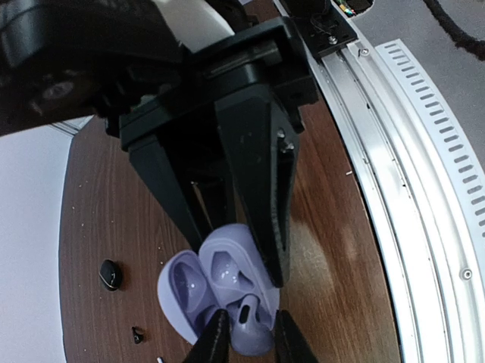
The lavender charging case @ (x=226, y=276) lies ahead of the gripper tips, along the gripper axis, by 0.8 cm.
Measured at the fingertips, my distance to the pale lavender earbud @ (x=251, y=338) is 1.0 cm.
